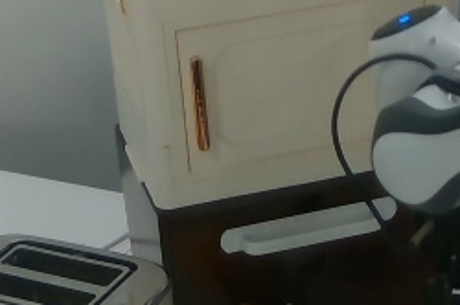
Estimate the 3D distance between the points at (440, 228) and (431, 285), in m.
0.056
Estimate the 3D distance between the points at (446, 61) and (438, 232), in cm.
18.1
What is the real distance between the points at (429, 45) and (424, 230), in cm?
19.8
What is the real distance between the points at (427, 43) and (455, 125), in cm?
14.4
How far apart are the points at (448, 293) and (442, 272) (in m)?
0.022
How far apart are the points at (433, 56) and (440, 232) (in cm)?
18.4
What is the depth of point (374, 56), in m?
1.017
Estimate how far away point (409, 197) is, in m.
0.941
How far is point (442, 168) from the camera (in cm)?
90.0
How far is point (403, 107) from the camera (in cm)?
91.8
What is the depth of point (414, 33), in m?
0.987
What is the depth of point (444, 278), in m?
1.090
